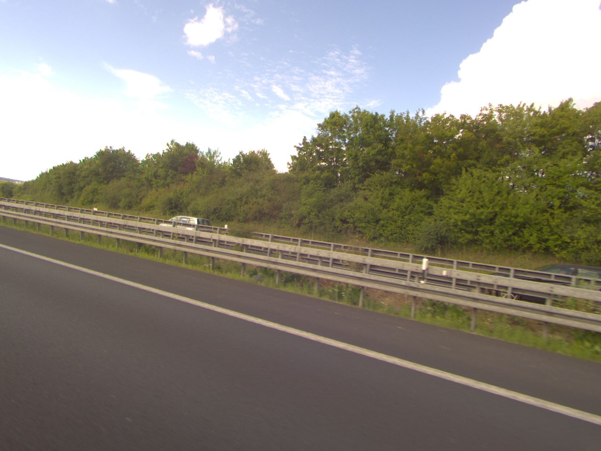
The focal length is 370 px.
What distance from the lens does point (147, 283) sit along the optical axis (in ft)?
26.6

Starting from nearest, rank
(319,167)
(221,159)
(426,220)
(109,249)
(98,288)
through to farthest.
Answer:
(98,288)
(109,249)
(426,220)
(319,167)
(221,159)

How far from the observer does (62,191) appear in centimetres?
7634

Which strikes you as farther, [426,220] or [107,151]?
[107,151]

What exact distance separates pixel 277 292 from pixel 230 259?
9.34 ft

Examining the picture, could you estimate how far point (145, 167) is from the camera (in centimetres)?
6247

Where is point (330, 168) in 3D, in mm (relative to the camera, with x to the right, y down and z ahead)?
(3277, -6019, 40795)

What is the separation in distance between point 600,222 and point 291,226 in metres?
24.3

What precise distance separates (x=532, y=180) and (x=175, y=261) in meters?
26.1

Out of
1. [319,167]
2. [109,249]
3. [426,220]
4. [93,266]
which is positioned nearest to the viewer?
[93,266]

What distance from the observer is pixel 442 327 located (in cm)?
765

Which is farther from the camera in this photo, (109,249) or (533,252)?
(533,252)

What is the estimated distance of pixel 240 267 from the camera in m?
12.1

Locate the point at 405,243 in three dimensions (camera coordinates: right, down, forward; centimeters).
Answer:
(873, 145, 3096)

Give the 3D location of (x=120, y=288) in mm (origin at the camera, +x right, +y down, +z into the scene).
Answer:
(-3521, 1190, 7140)

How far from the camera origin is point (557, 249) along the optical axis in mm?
24935

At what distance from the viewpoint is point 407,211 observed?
31.6m

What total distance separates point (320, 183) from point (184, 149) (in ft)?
101

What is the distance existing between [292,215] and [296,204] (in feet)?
6.26

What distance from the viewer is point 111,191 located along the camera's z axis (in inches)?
2360

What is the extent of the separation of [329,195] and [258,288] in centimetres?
2977

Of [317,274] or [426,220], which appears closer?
[317,274]

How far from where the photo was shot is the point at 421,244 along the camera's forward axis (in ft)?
94.7
